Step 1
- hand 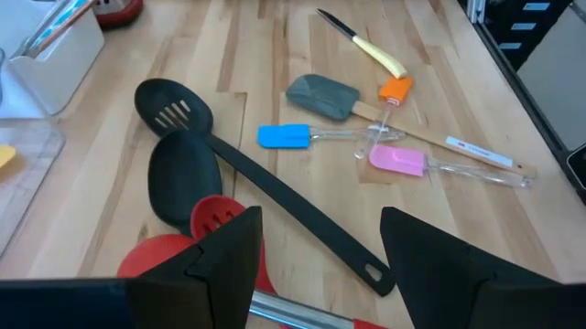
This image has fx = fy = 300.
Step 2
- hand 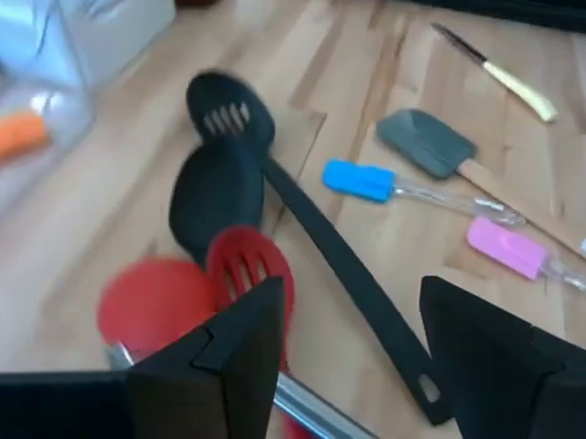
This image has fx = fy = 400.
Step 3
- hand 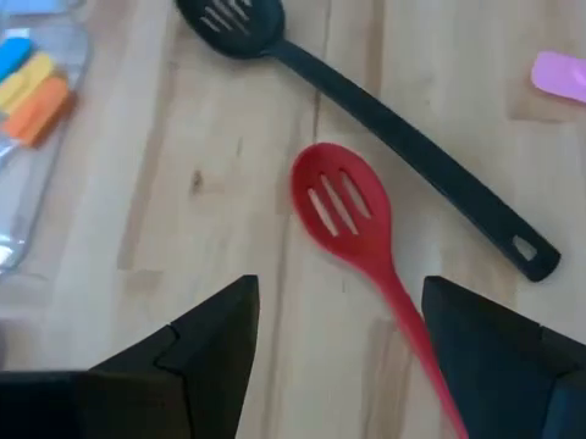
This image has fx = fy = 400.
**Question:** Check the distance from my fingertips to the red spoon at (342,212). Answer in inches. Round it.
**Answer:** 6 in

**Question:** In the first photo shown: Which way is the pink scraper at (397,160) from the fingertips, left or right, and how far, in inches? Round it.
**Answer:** right by 4 in

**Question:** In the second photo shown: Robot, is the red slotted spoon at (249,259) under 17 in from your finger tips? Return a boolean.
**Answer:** true

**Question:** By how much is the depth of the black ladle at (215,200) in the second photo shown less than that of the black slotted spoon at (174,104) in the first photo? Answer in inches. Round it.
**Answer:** 2 in

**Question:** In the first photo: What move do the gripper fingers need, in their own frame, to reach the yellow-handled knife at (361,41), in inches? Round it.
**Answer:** right by 3 in, up by 3 in, forward by 15 in

